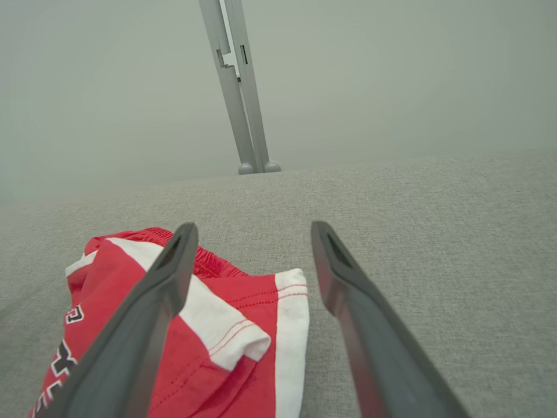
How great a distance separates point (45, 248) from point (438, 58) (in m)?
0.705

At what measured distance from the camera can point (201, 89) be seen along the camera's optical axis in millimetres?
629

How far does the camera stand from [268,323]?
157 millimetres

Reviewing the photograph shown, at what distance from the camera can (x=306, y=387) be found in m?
0.170

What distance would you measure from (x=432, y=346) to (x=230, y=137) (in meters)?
0.611

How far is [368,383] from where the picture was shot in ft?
0.216

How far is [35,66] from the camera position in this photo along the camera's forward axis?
0.618m

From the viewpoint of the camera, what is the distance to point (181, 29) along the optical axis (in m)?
0.559

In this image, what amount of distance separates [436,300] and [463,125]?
0.545 meters

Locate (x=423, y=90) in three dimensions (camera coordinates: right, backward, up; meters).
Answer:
(0.282, -0.587, 0.231)

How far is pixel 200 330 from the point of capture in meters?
0.149

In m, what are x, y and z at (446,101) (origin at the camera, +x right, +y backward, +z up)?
(0.329, -0.595, 0.211)

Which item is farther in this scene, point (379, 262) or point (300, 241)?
point (300, 241)

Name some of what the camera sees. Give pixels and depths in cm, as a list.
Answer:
- garment [232,302]: 16.5 cm

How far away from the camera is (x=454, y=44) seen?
53.6 centimetres

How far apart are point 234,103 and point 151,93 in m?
0.201

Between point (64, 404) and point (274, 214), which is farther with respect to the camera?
point (274, 214)

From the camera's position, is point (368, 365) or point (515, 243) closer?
point (368, 365)
